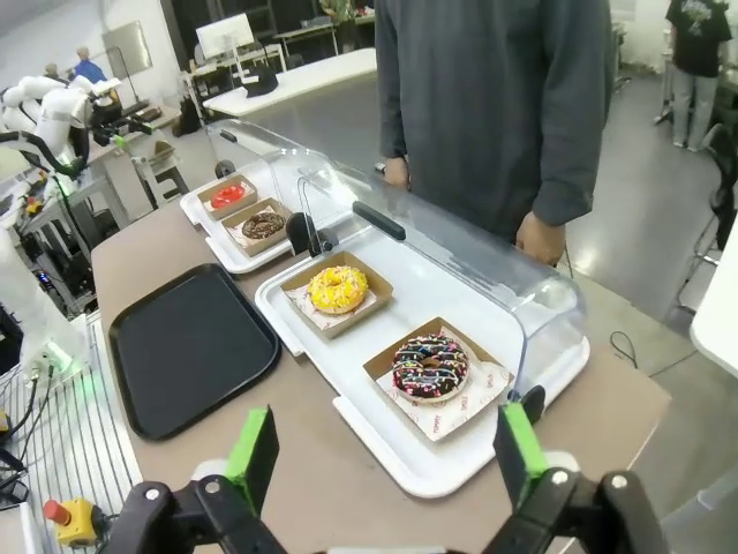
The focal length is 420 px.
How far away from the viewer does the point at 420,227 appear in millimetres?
453

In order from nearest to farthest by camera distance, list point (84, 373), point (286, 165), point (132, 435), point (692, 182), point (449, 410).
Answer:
point (449, 410)
point (132, 435)
point (286, 165)
point (84, 373)
point (692, 182)

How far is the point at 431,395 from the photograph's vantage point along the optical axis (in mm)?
474

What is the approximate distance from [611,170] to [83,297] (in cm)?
345.6

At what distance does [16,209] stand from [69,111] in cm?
153.7

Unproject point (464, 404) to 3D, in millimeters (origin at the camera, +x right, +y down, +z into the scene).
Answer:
(111, 140, 470)

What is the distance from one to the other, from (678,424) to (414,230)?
1.271 m

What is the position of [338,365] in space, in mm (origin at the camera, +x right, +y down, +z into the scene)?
(-43, 109, 564)

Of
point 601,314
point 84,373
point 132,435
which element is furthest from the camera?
point 601,314

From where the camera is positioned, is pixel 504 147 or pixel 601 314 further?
pixel 601 314

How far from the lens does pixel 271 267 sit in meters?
0.767

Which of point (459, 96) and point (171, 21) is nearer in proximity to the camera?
point (459, 96)

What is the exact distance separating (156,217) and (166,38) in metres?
4.835

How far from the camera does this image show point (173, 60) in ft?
14.539

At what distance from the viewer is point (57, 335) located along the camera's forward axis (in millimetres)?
794

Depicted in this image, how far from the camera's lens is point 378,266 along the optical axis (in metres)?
0.715

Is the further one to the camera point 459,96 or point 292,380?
point 459,96

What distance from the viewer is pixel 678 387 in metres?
1.163

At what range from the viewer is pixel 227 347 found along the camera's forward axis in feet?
2.055

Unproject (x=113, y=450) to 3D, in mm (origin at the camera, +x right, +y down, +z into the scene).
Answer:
(-493, 317, 651)

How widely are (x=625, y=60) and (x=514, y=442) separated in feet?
18.120

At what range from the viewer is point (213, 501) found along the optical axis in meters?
0.091

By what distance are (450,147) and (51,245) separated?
2431 mm
